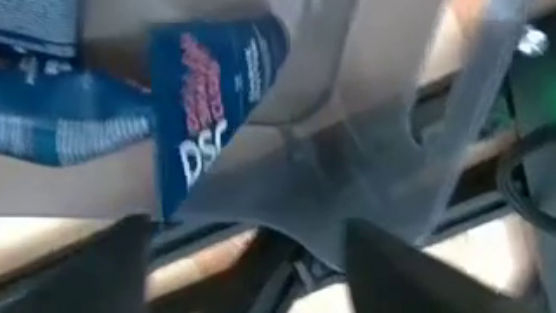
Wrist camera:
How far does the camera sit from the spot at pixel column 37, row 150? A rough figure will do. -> ~197 millimeters
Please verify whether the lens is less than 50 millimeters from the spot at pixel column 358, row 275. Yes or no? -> no
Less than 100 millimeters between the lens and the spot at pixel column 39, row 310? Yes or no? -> yes
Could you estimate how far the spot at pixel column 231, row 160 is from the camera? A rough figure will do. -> ~252 millimeters
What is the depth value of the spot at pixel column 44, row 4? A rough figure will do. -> ~167 millimeters
